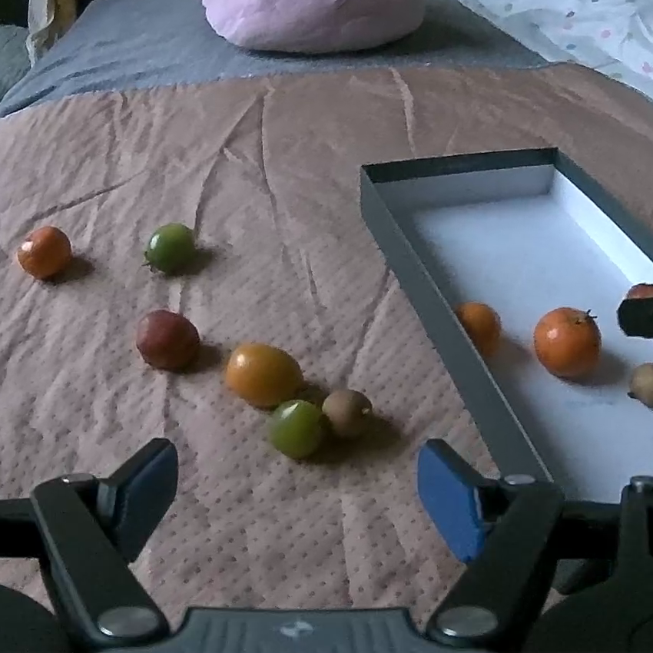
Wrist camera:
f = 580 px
The width of the green fruit at (297,425) is 2.6 cm.
The green fruit at (297,425) lies at roughly 26.9 cm from the camera.
Straight-line distance, the pink plush cushion at (319,2) to the orange at (481,322): 53.2 cm.
The estimated depth of the pink plush cushion at (319,2) from the camera is 64.7 cm.
